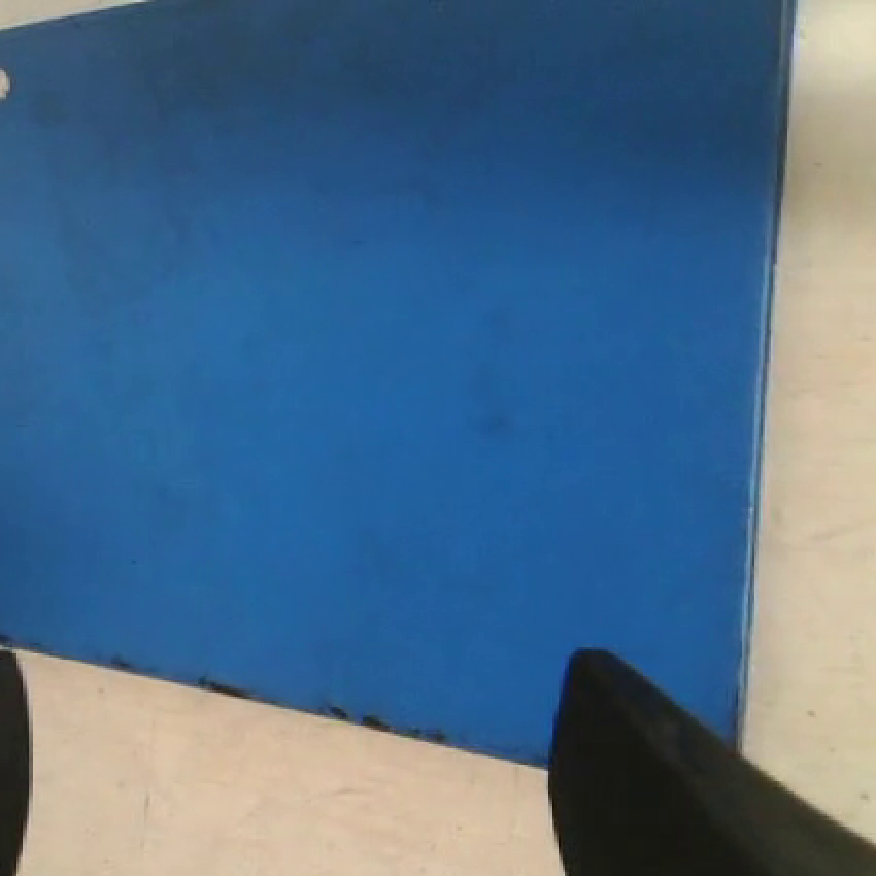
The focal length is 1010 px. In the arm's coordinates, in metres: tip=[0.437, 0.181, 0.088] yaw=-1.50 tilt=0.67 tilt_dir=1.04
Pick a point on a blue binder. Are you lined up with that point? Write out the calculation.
Blue binder: at (363, 304)
Where the gripper would land if it went straight down: (521, 630)
Offset right in the picture ≈ -0.032 m
Offset up in the picture ≈ 0.061 m
Picture right, in the arm's axes = (cos(yaw), sin(yaw)) = (cos(-1.50), sin(-1.50)) = (0.071, -0.997)
Picture up, in the arm's axes = (-sin(yaw), cos(yaw)) = (0.997, 0.071)
Move = offset right × picture right + offset up × picture up = -0.032 × (0.071, -0.997) + 0.061 × (0.997, 0.071) = (0.059, 0.036) m
New position = tip + move = (0.437, 0.181) + (0.059, 0.036) = (0.496, 0.217) m
Length of the move = √(0.059² + 0.036²) = 0.069 m
Lined up (within 0.02 m)? 0.069 ≥ 0.02, so no
